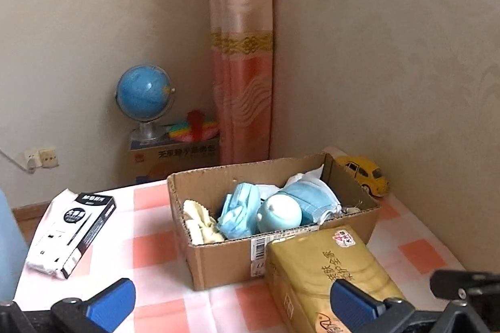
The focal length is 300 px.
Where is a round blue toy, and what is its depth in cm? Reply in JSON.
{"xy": [279, 214], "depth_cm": 29.4}
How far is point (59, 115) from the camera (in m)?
1.053
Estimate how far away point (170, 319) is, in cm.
28.5
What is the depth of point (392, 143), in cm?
44.1
